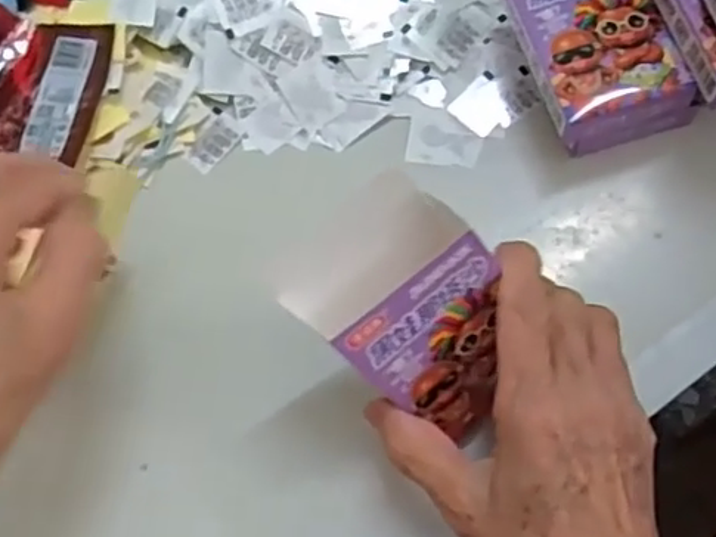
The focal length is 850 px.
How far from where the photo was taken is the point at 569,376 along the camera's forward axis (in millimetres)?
304

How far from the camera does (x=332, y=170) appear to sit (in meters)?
0.430

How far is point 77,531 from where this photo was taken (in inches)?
15.03

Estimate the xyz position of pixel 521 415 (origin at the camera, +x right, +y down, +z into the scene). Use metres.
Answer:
(0.058, 0.051, 0.298)

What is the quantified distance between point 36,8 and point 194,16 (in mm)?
84

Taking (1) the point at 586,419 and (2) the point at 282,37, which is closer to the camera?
(1) the point at 586,419

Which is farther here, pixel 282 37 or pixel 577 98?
pixel 282 37

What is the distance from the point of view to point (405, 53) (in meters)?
0.428

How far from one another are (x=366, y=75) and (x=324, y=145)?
0.042 meters

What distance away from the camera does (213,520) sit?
1.249ft

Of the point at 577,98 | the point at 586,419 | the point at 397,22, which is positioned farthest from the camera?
the point at 397,22

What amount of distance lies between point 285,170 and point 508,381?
180 millimetres

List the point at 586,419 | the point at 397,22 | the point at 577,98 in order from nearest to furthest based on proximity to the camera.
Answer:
the point at 586,419 < the point at 577,98 < the point at 397,22

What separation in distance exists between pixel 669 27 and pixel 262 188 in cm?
21.4

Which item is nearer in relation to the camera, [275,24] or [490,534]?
[490,534]

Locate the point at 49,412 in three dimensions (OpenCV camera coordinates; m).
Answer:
(-0.132, 0.061, 0.392)

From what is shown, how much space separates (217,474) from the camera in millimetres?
385

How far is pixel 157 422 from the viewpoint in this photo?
39.1 centimetres

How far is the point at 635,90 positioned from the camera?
0.374m

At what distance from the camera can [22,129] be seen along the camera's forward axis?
41.5 centimetres

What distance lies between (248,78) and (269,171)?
1.97 inches

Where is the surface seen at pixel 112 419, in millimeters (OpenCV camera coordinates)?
(-105, 65, 392)

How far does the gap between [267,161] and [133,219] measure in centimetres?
7.0
